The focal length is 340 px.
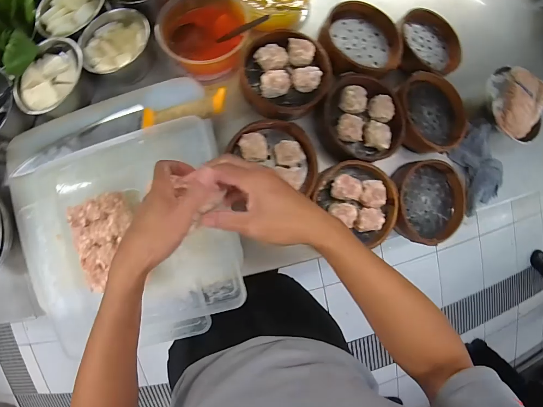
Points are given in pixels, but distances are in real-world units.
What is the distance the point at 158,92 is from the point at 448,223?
0.559 m

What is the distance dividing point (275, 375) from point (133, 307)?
0.184m

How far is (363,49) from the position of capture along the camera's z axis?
21.38 inches

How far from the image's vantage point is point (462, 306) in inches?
59.08

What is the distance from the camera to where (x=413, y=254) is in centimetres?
144.8

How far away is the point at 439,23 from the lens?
21.52 inches

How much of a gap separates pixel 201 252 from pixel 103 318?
8.81 inches

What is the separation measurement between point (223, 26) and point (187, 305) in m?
0.472

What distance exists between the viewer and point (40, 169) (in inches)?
18.53

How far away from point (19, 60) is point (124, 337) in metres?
0.469

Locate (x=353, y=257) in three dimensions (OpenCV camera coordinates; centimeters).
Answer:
(8.8, 5.7, 34.7)

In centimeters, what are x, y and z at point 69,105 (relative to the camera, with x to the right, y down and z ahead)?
(-35.3, -18.1, 49.9)

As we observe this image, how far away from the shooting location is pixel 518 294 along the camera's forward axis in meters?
1.529

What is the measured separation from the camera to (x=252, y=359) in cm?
39.9

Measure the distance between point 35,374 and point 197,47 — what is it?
1.702 metres

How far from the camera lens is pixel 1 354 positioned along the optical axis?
1203mm

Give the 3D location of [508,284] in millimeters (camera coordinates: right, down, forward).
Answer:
(1359, 435, 1521)

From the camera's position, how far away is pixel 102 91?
0.533 meters
